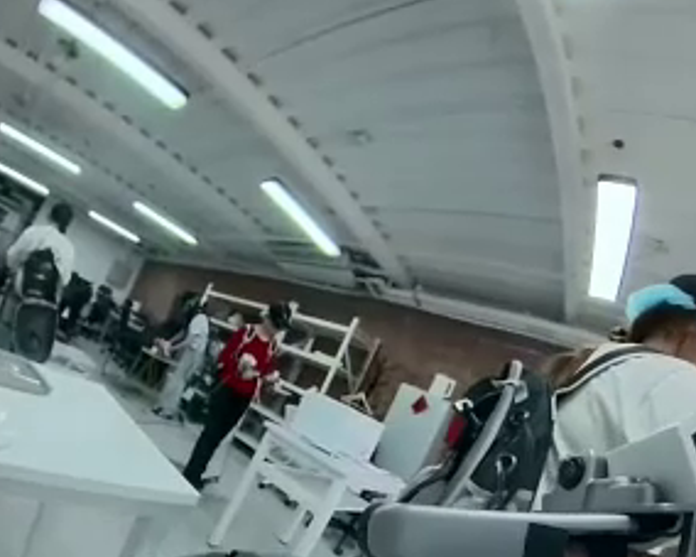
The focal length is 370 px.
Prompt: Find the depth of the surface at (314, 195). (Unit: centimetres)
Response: 390.4 cm or so.

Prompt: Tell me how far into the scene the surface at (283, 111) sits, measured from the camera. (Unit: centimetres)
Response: The camera is 296.5 cm from the surface at (283, 111).

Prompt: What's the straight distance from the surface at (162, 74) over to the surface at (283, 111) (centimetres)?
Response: My estimate is 97.6 cm.

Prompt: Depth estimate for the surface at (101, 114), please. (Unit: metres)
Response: The surface at (101, 114) sits about 3.427 m away.

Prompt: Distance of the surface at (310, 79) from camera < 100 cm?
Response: Nope

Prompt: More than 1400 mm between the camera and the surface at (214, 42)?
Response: Yep

